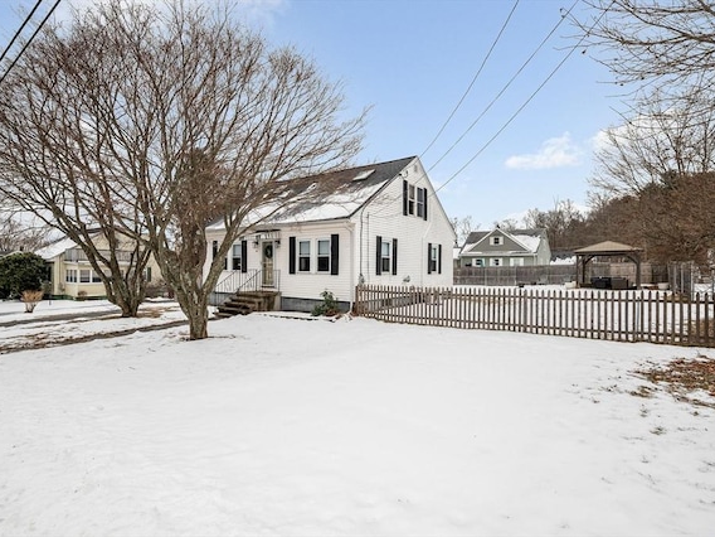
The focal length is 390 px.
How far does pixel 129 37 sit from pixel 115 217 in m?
3.98

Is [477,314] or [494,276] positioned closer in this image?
[477,314]

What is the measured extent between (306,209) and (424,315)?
274 inches

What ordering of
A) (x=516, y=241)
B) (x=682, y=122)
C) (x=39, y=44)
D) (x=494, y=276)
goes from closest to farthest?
(x=682, y=122) < (x=39, y=44) < (x=494, y=276) < (x=516, y=241)

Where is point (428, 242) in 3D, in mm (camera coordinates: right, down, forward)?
(3468, -1258, 19184)

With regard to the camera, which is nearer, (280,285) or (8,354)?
(8,354)

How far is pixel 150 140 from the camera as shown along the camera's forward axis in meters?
9.40

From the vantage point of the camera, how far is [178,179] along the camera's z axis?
9.16m

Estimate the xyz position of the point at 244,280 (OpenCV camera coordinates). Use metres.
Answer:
(-5.13, 0.55, 17.87)

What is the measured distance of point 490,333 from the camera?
10.9 meters

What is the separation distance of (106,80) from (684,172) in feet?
54.7

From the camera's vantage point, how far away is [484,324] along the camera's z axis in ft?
37.8

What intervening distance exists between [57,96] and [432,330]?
11.0m

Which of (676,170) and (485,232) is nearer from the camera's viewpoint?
(676,170)

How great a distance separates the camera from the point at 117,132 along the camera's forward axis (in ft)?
31.3

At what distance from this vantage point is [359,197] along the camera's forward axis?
15579 millimetres

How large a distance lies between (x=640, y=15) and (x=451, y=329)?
869cm

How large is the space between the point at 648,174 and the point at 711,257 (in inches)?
377

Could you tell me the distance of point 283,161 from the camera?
10548mm

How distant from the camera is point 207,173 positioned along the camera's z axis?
9153mm

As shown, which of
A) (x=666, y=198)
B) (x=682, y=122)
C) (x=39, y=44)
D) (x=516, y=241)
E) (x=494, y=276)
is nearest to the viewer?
(x=682, y=122)

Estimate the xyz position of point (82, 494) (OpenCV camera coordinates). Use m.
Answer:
(-2.35, 1.93, 3.34)

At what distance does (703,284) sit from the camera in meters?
25.2
